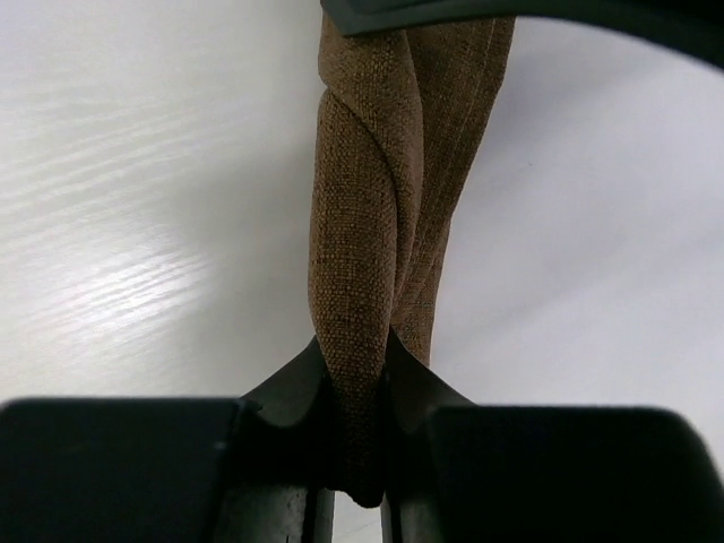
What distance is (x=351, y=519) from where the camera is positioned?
0.175 meters

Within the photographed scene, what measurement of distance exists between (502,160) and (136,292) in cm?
15.2

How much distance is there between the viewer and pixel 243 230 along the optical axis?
0.520ft

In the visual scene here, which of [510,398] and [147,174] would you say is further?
[510,398]

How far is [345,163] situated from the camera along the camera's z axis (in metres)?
0.103

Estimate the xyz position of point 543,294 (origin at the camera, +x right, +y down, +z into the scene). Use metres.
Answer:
(0.080, 0.011, 0.196)

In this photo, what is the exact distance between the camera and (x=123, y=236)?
0.148 metres

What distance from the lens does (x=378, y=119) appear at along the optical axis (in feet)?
0.332

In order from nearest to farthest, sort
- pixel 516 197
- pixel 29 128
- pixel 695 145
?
1. pixel 29 128
2. pixel 516 197
3. pixel 695 145

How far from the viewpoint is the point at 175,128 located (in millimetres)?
151

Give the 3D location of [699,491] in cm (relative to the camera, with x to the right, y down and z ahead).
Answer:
(2.3, 1.5, 3.0)

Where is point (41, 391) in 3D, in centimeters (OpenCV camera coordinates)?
(-10.5, 3.9, 14.3)

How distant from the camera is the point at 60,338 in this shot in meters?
0.144

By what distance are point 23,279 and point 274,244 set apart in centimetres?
8.0

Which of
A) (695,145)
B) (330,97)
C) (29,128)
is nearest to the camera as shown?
(330,97)

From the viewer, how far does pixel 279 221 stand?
0.162 m

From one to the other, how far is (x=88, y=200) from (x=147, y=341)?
0.165 ft

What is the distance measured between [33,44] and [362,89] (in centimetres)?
11.4

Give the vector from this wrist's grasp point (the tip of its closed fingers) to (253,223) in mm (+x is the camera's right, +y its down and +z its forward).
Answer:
(-37, -35, 10)

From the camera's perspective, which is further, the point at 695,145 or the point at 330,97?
the point at 695,145

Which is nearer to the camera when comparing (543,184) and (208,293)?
(208,293)

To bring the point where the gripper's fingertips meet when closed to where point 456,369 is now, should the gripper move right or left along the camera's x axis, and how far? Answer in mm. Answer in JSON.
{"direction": "right", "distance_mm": 42}

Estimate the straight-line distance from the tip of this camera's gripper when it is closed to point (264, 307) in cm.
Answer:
3.6

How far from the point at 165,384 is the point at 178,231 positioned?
0.053 metres

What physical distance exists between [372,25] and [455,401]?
0.077 meters

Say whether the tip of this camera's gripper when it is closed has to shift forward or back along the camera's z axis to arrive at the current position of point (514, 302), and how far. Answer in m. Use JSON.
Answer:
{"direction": "forward", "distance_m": 0.042}

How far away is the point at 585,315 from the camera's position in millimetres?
203
